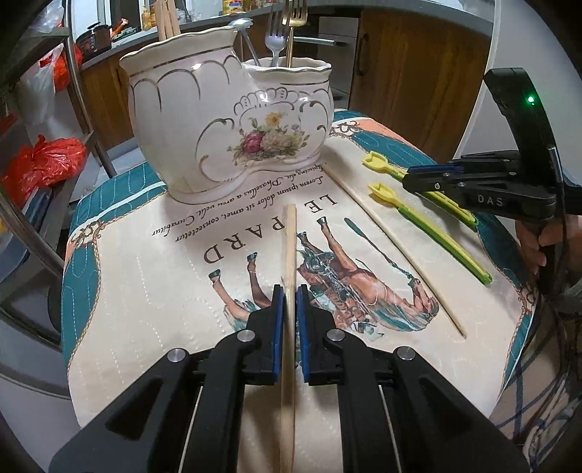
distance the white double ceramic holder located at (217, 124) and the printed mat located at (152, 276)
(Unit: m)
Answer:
0.108 meters.
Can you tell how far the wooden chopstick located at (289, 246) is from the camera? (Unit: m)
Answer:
0.149 meters.
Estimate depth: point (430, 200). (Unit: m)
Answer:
0.182 meters.
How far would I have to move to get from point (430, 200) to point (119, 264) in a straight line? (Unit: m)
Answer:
0.276 meters.
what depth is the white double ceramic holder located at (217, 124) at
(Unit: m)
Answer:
0.121 meters.
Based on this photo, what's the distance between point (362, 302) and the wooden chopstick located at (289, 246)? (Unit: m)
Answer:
0.060 meters.
